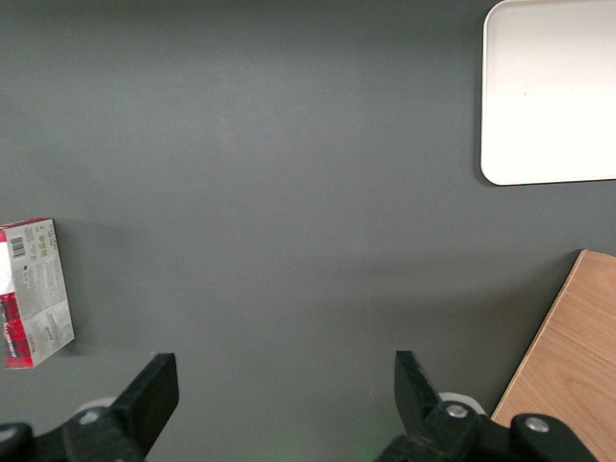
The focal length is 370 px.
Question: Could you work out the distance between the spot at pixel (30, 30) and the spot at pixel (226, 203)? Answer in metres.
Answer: Going straight from the spot at pixel (30, 30) to the spot at pixel (226, 203) covers 0.385 metres.

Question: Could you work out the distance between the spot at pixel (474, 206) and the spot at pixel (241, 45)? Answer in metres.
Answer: Going straight from the spot at pixel (474, 206) to the spot at pixel (241, 45) covers 0.438 metres.

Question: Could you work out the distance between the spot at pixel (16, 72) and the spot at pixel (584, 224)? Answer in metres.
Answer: Going straight from the spot at pixel (16, 72) to the spot at pixel (584, 224) covers 0.918 metres.

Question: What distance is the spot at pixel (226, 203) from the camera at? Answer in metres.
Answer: The camera sees the spot at pixel (226, 203) at a depth of 0.599 metres.

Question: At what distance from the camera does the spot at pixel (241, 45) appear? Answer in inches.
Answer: The spot at pixel (241, 45) has a depth from the camera of 21.9 inches.

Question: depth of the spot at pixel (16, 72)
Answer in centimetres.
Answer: The depth of the spot at pixel (16, 72) is 56.9 centimetres.

